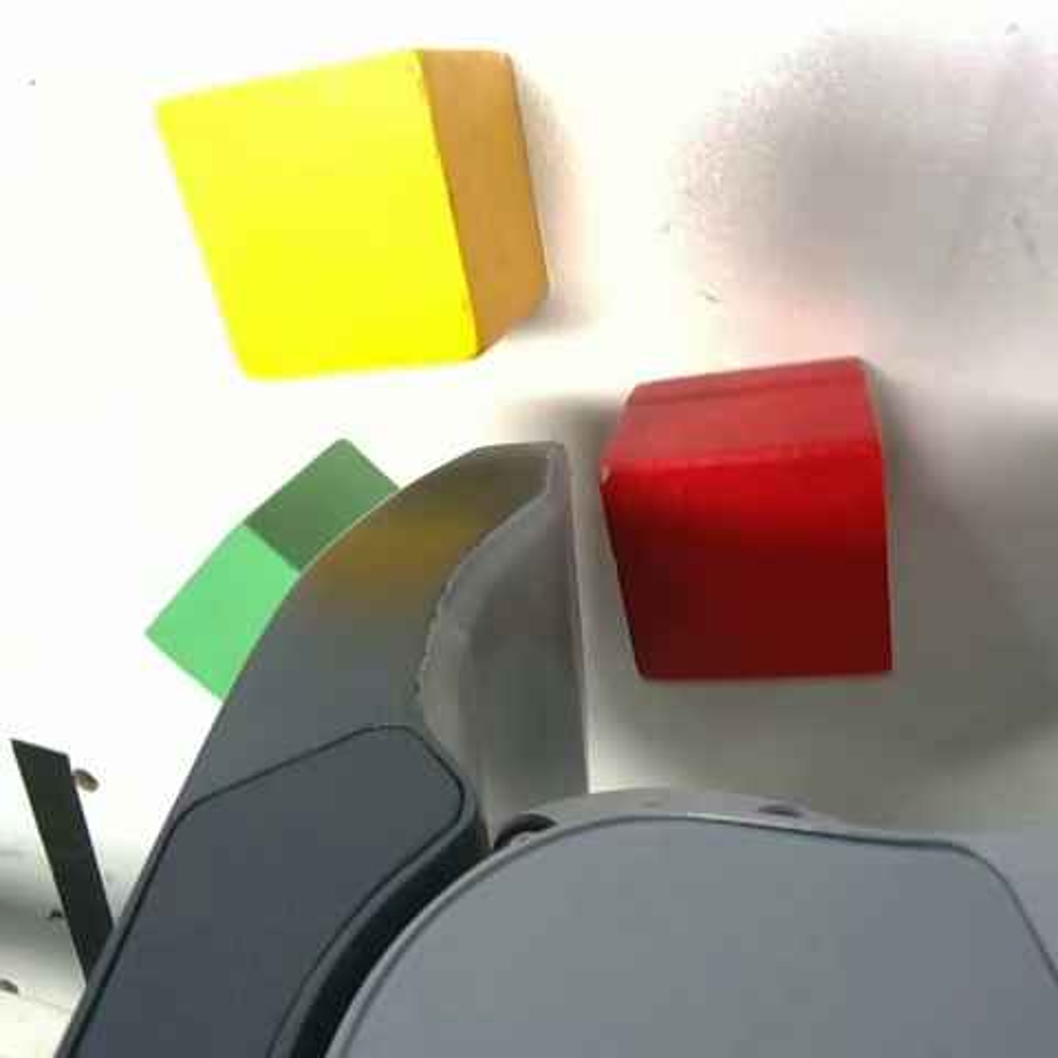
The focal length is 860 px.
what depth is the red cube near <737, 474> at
roughly 12.3cm
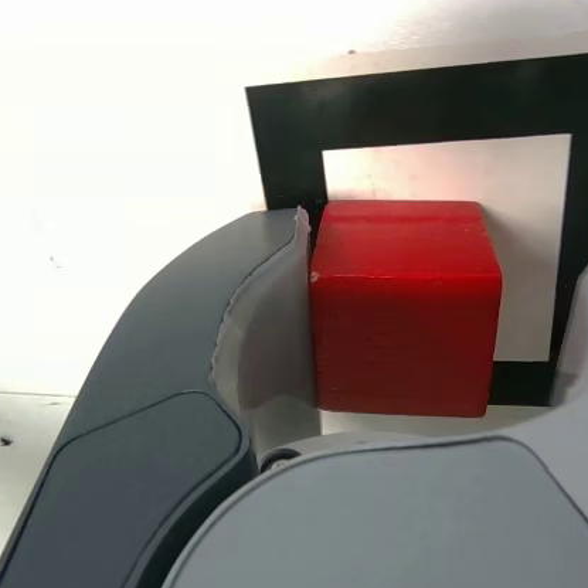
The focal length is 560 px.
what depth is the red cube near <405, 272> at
roughly 11.6cm
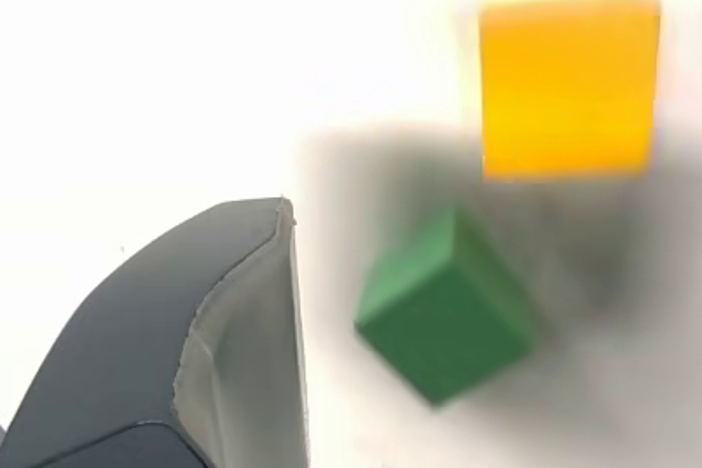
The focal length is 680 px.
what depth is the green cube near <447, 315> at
roughly 20.3cm
